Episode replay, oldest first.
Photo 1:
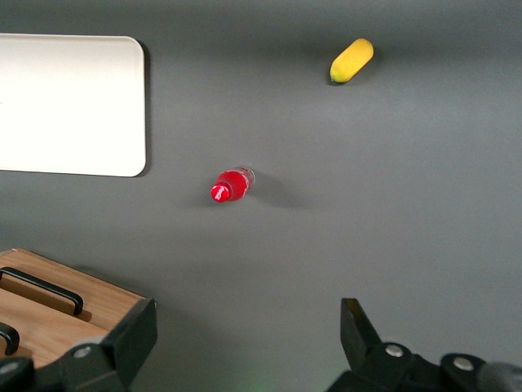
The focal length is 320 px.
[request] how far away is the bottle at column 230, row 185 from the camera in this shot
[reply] 46.2 centimetres
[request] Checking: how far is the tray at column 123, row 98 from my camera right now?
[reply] 61.4 centimetres
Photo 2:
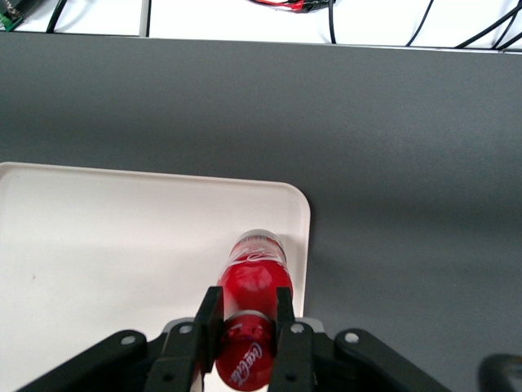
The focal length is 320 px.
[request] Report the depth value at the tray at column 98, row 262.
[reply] 35.4 centimetres
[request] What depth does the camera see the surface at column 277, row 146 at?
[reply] 35.6 centimetres
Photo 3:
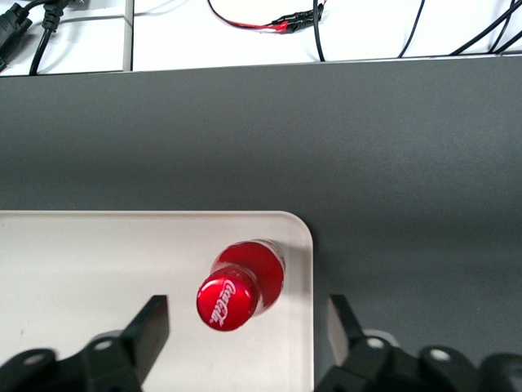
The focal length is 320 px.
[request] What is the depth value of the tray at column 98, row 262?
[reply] 33.5 centimetres
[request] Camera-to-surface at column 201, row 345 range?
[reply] 31.8 centimetres
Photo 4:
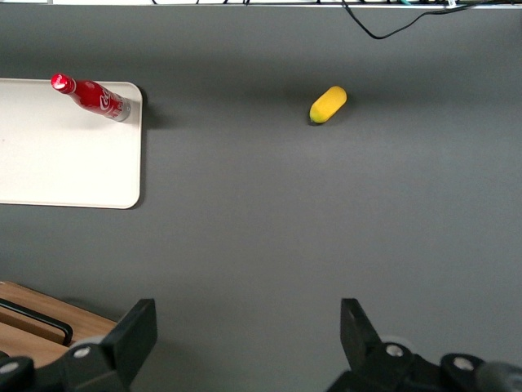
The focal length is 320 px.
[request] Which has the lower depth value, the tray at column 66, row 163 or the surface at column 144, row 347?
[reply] the surface at column 144, row 347
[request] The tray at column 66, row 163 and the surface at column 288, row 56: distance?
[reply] 52.8 centimetres
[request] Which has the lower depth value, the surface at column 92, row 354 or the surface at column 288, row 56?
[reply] the surface at column 92, row 354
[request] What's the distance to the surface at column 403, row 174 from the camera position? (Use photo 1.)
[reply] 60.0 centimetres
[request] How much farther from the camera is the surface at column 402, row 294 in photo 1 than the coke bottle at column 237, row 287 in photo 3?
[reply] 49.3 centimetres
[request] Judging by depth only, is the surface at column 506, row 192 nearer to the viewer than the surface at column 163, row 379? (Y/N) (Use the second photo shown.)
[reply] N
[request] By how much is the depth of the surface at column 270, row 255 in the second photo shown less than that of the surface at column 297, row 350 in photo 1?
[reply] 46.5 centimetres
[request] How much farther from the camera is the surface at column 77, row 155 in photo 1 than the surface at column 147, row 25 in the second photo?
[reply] 24.6 centimetres
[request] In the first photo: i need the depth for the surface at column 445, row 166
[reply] 59.2 centimetres
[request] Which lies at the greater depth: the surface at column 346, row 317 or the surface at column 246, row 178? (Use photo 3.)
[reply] the surface at column 246, row 178
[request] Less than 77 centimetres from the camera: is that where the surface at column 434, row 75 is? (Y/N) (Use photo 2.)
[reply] Y
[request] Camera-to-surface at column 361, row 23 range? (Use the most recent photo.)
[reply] 64.6 centimetres
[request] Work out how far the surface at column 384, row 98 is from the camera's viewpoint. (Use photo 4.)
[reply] 65.1 centimetres
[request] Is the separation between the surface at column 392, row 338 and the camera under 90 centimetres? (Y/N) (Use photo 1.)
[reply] Y
